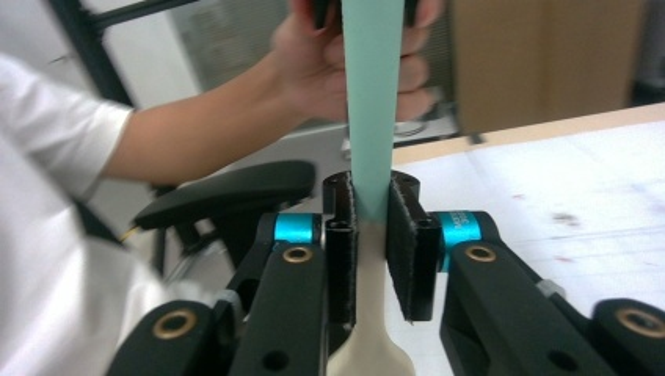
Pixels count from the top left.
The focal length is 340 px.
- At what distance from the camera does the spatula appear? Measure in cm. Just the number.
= 9.1
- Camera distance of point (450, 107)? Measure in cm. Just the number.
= 231.0
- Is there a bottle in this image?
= nope
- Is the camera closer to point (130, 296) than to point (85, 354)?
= nope
